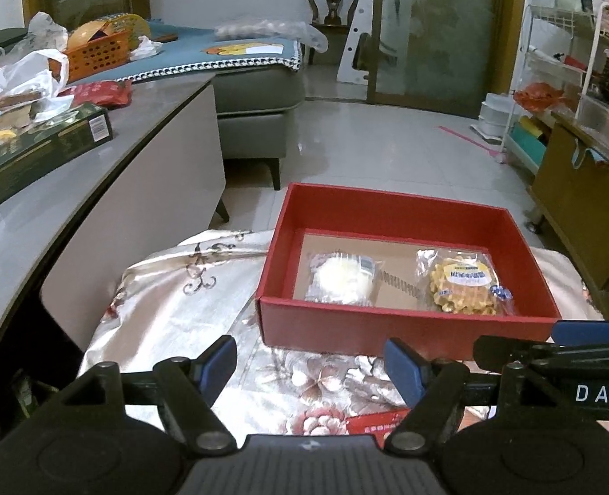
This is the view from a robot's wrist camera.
Does the point at (377, 236) or the point at (405, 354) sit farther from the camera?
point at (377, 236)

Give the depth of the point at (275, 80) relative to the camera. I need it in centimeters. A rough figure will do.
72

Looking from the camera, how much further away is the point at (293, 193) than the point at (89, 327) (centimeters)? A rough figure will do.
10

i need the depth for the point at (229, 90)
I need it in centimeters. A rough figure will do.
73

Give me the depth of the point at (169, 34). I need it in centimeters. A rough figure will do.
126

Next, the distance between the point at (229, 90) and the point at (405, 354). I need it in centimeters. A rough figure will do.
78

